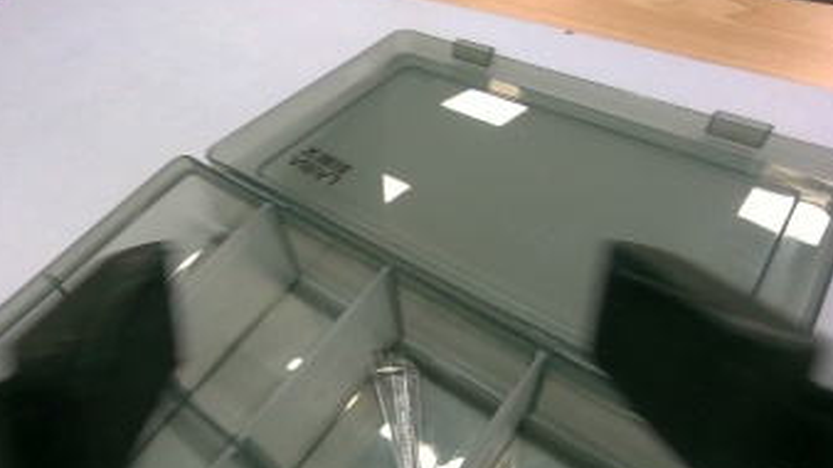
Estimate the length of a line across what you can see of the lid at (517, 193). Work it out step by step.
True size ≈ 22.8 cm
Opposite edges: (254, 121), (827, 279)
Apparent size = √((827 - 254)² + (279 - 121)²) = 594 px
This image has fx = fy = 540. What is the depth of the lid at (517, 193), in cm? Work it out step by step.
Depth = focal length · true size / apparent size = 540 · 22.8 / 594 = 20.7 cm
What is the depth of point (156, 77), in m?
0.298
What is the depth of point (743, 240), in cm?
18.2
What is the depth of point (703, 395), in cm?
7.3
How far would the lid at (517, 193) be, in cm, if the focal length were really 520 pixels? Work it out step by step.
Depth = focal length · true size / apparent size = 520 · 22.8 / 594 = 20.0 cm
